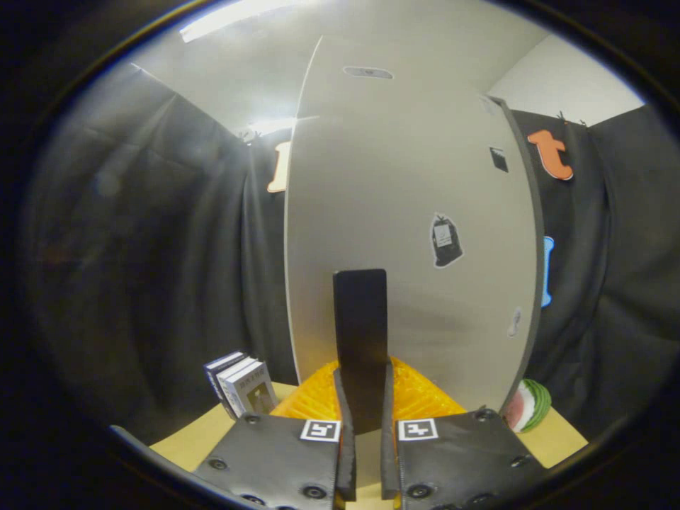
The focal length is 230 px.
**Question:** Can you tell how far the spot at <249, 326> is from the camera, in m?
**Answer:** About 0.875 meters

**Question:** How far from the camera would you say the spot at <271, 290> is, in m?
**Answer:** About 0.883 meters

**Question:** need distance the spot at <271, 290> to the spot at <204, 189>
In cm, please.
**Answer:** About 52.3 centimeters

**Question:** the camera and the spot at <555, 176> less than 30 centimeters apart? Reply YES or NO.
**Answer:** NO

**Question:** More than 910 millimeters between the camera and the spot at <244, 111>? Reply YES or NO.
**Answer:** YES

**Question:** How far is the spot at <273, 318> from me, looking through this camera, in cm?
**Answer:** About 86.9 centimeters

